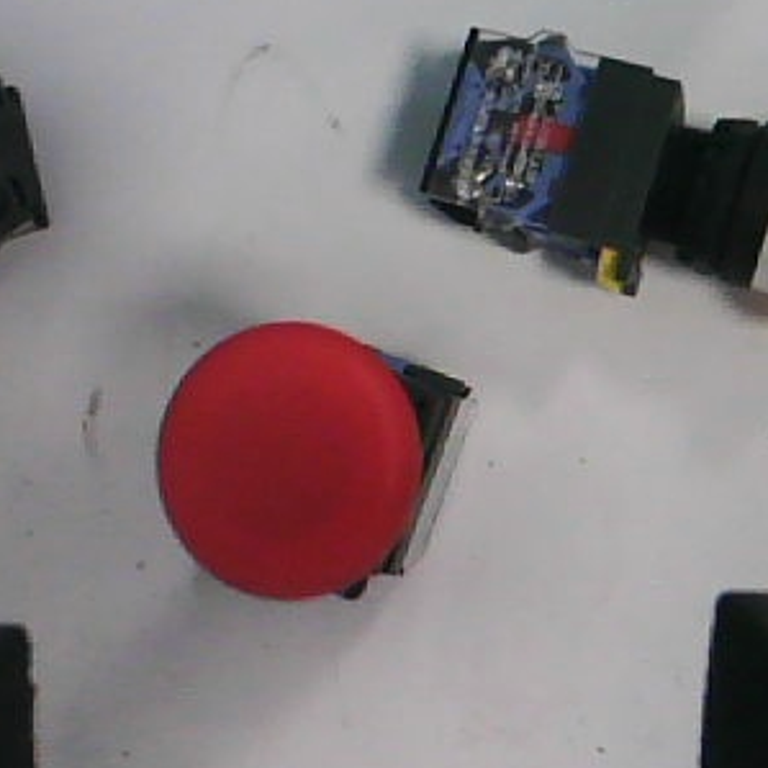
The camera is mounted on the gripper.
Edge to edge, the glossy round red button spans 40 mm.
